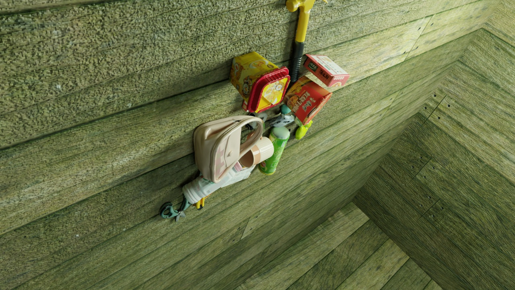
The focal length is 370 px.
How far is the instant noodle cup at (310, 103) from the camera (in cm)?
118.5
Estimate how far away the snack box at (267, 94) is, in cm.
110.0
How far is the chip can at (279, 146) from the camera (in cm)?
138.3
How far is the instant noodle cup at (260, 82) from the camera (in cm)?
92.3
